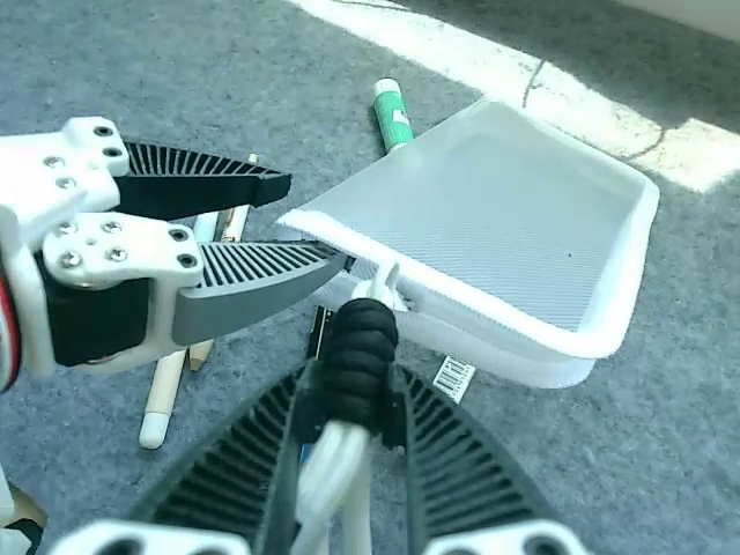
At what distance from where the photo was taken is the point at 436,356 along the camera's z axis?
0.889 ft

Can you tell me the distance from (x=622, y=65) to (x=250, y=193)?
318mm

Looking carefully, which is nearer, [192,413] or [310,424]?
[310,424]

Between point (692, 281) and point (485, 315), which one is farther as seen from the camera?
point (692, 281)

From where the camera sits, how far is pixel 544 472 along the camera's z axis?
0.241 metres

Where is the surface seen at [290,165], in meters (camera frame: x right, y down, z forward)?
(-0.060, -0.073, 0.337)

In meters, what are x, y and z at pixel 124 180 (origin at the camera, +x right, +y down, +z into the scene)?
(-0.082, -0.031, 0.165)

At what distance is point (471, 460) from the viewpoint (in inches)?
3.64

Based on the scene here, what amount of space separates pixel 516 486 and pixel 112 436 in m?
0.227

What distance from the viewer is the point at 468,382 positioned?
24.9cm

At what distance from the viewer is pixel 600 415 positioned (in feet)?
0.832

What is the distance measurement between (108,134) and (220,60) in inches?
9.93

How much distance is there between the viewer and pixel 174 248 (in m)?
0.142

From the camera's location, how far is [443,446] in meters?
0.097

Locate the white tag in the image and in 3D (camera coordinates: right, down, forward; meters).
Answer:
(453, 375), at (0.034, 0.047, 0.250)

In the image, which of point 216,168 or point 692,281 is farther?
point 692,281

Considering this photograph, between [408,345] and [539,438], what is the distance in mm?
77

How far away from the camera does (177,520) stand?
78mm
